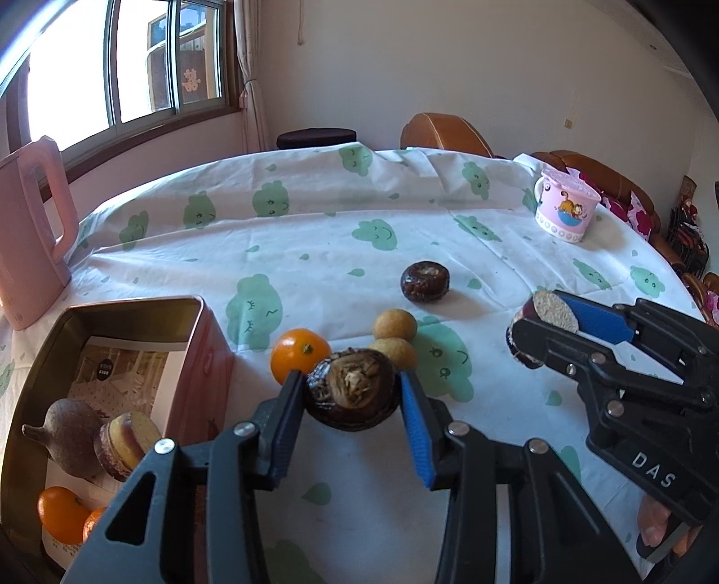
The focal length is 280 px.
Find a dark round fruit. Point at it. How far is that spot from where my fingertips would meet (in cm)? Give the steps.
Where the fingertips would meet: pixel (351, 379), depth ≈ 13.1 cm
Dark round fruit: pixel (425, 280), depth ≈ 18.9 cm
Forward = object depth - fingertip depth = 18.9 - 13.1 = 5.8 cm
Right of the fingertips ≈ 5.3 cm
Down from the fingertips ≈ -5.4 cm
Total distance = sqrt(forward^2 + right^2 + down^2) = sqrt(5.8^2 + 5.3^2 + (-5.4)^2) = 9.5 cm
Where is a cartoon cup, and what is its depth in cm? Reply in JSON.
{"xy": [567, 201], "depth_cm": 26.5}
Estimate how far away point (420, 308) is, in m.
0.20
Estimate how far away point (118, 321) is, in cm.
14.2
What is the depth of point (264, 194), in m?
0.29
